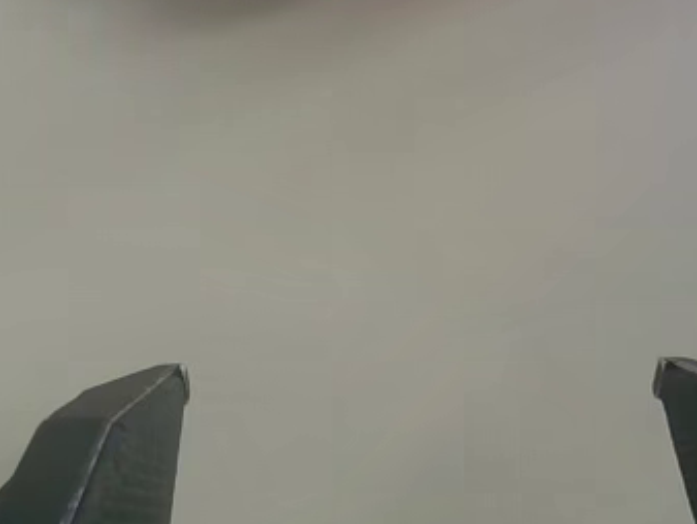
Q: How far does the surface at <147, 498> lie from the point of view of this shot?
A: 8.0 cm
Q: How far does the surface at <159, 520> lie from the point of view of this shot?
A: 8.2 cm
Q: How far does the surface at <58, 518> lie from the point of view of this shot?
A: 6.2 cm
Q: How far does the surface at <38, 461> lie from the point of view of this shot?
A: 6.8 cm
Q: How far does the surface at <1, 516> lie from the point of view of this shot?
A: 6.3 cm
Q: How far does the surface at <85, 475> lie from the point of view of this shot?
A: 6.7 cm
